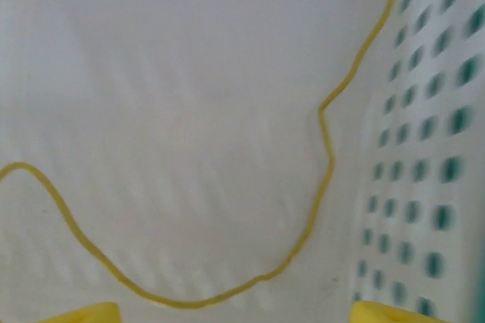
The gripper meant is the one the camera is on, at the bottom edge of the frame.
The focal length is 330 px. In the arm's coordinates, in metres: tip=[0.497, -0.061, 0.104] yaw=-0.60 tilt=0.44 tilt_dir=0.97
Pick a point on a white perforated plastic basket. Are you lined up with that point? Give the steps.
White perforated plastic basket: at (164, 110)
Going straight down, the gripper lands at: (233, 262)
Error right in the picture ≈ -0.034 m
Error up in the picture ≈ 0.078 m
Picture right, in the arm's axes = (cos(yaw), sin(yaw)) = (cos(-0.60), sin(-0.60)) = (0.825, -0.565)
Picture up, in the arm's axes = (-sin(yaw), cos(yaw)) = (0.565, 0.825)
Move = error right × picture right + error up × picture up = -0.034 × (0.825, -0.565) + 0.078 × (0.565, 0.825) = (0.016, 0.084) m
Goal = tip + move = (0.497, -0.061) + (0.016, 0.084) = (0.513, 0.023) m
Distance to move = √(0.016² + 0.084²) = 0.086 m
Lined up (within 0.02 m)? 0.086 ≥ 0.02, so no
